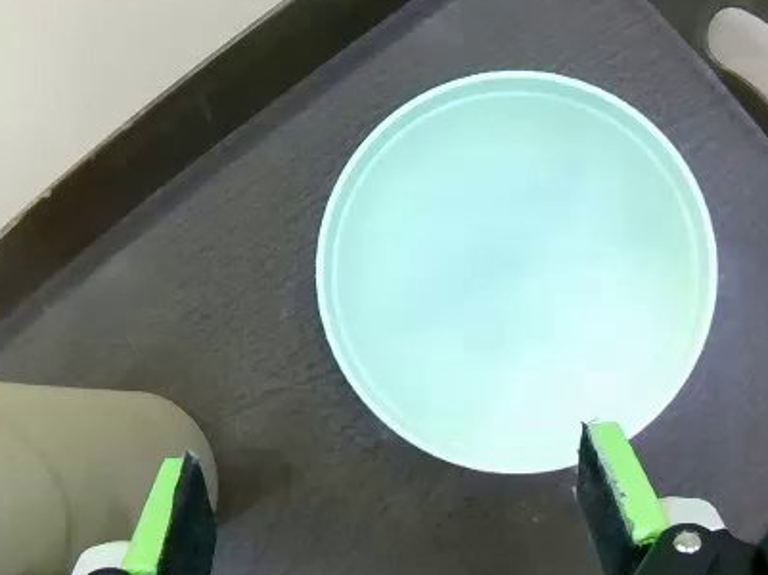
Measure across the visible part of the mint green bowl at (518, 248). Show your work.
Physical size ≈ 11.3 cm
Opposite edges: (337, 359), (693, 181)
Size in pixels = √((693 - 337)² + (359 - 181)²) = 398 px
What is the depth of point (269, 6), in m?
0.283
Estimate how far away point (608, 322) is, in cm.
20.1
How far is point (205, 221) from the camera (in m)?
0.265
